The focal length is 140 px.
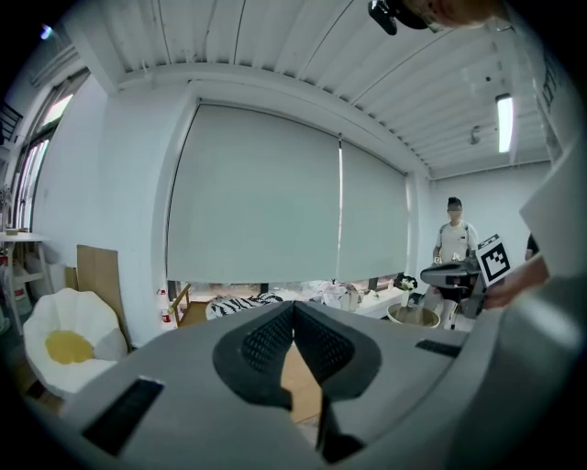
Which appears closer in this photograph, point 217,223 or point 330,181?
point 217,223

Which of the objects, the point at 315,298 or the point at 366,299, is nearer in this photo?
the point at 315,298

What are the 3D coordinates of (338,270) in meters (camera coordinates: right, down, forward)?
(0.541, 0.407, 1.562)

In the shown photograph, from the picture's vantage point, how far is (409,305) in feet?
4.31

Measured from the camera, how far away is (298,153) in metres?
1.36

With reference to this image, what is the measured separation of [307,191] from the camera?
140.0cm

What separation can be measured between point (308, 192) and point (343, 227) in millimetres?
583

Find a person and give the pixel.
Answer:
[454,243]

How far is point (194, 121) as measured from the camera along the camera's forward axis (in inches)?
38.15

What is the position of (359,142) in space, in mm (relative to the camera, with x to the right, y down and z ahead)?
(974, -1354, 1681)

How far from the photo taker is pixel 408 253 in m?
2.19

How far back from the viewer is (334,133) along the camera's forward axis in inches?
60.17

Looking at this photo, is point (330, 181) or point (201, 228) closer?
point (201, 228)

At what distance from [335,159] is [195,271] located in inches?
75.10

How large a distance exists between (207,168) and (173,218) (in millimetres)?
532

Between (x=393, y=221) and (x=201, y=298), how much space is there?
280.7 centimetres

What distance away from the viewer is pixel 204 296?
3.841ft

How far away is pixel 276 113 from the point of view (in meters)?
1.25
